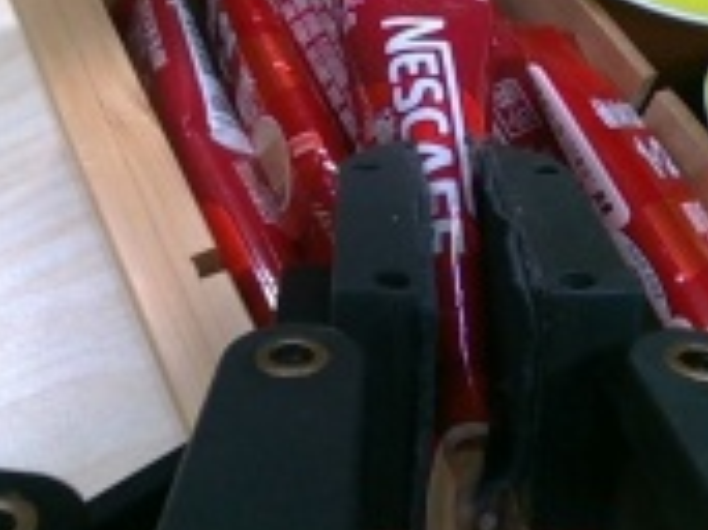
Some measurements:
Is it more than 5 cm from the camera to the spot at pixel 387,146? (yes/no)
Yes
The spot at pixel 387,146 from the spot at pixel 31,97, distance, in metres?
0.146 m
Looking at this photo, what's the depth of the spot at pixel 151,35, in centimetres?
14.4 cm
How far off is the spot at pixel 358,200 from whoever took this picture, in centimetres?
8.7 cm
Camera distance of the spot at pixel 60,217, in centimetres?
19.9 cm
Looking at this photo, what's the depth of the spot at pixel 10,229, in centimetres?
19.7 cm
